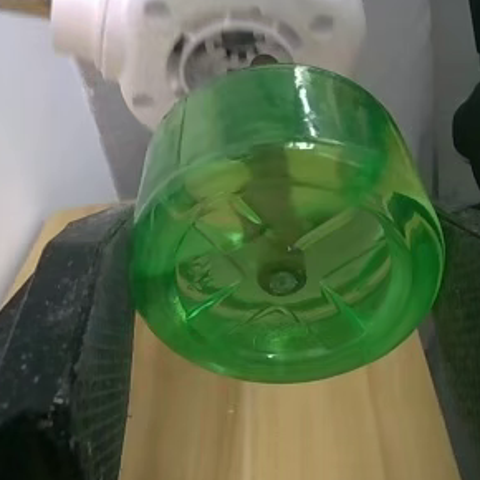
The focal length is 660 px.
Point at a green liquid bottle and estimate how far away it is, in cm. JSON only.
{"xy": [287, 259], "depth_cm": 9.1}
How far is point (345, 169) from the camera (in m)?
0.08
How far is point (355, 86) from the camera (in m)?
0.10
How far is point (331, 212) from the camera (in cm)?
8.7
